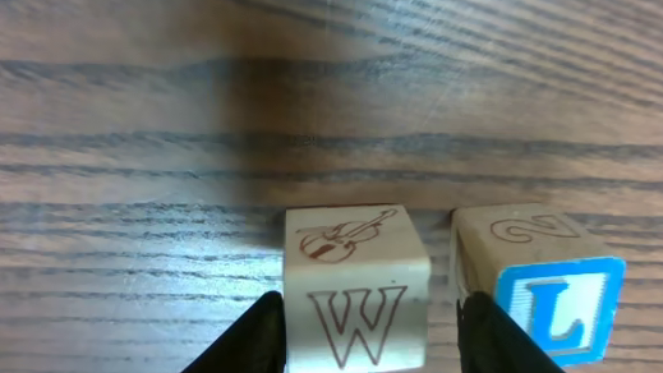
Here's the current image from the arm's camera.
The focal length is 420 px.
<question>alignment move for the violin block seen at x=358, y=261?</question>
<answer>0.1 cm to the left; 1.9 cm up</answer>
